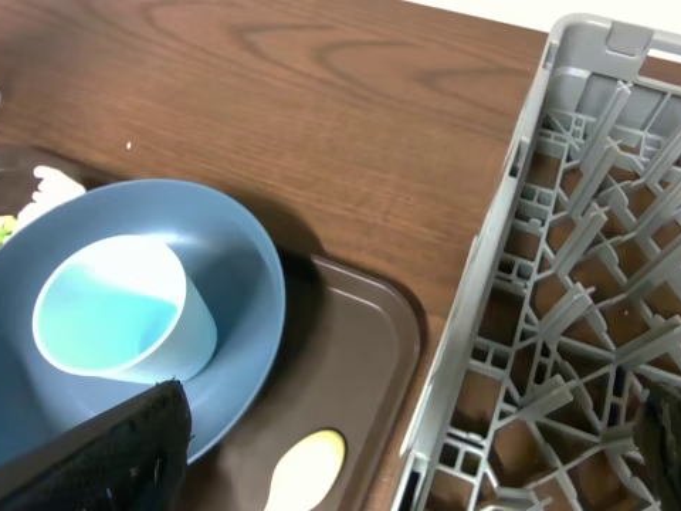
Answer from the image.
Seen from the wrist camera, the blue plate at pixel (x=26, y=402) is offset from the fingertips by 240 mm to the left.
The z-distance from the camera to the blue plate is 286 mm.
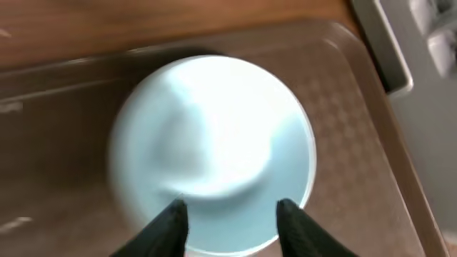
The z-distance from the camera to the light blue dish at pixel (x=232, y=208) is 173 mm.
